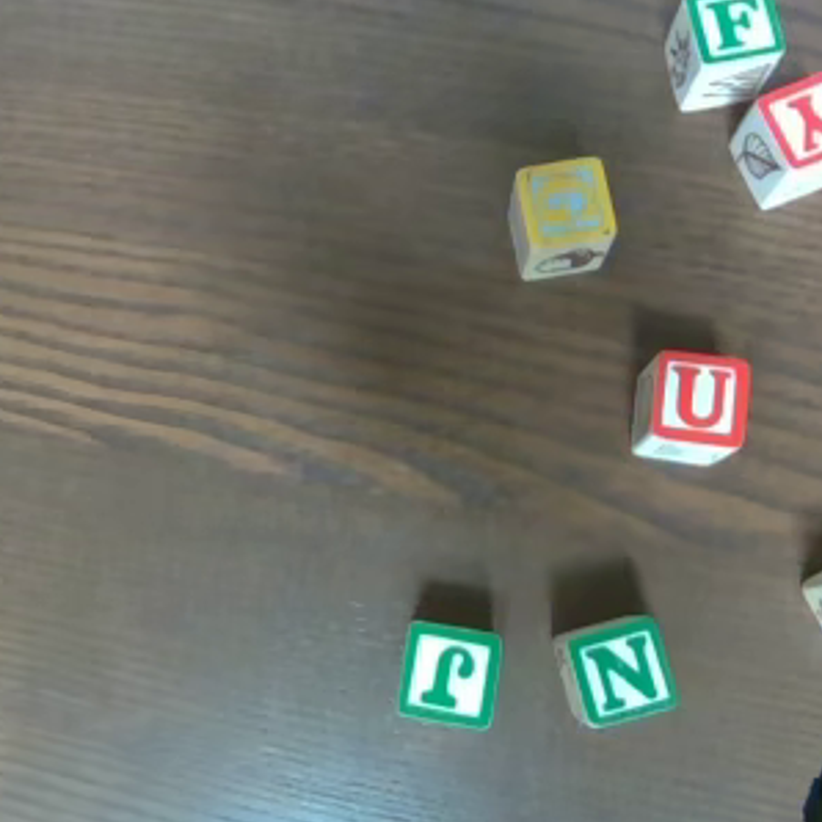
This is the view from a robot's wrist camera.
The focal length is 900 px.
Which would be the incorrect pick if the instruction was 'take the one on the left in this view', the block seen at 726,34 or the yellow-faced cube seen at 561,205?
the block

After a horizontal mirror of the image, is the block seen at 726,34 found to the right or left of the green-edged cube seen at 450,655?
left

